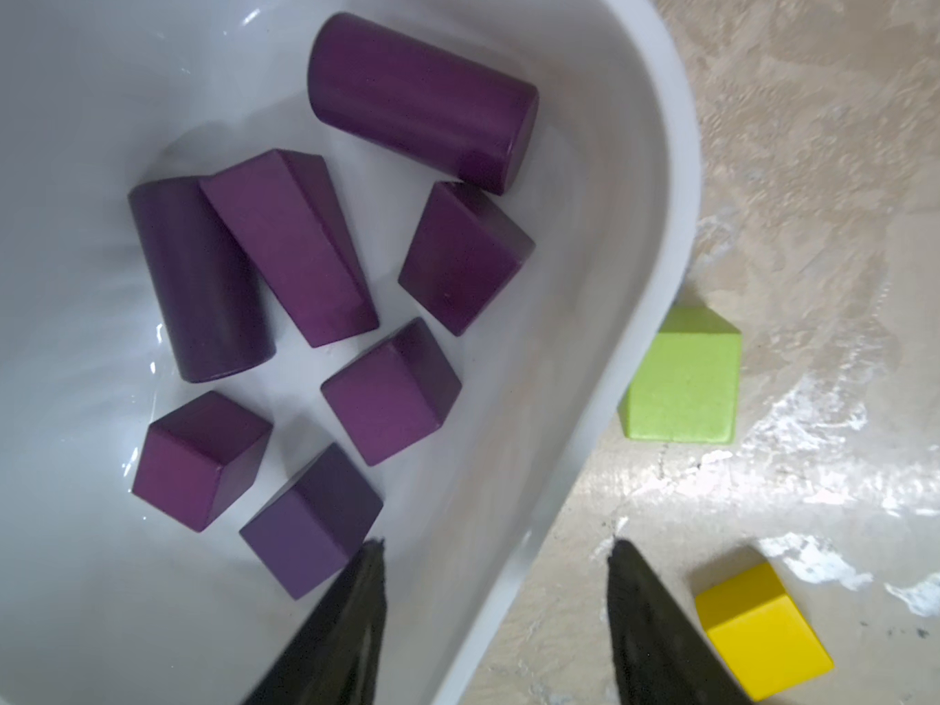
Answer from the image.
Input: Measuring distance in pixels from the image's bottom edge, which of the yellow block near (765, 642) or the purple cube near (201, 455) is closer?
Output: the yellow block
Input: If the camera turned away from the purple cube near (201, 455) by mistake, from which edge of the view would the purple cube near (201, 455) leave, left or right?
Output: left
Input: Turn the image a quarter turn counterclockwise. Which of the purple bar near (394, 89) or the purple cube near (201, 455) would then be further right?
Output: the purple cube
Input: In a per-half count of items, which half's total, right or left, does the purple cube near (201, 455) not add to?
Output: right
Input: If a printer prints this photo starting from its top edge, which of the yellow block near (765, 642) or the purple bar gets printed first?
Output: the purple bar
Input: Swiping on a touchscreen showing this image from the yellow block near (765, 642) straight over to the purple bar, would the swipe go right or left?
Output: left
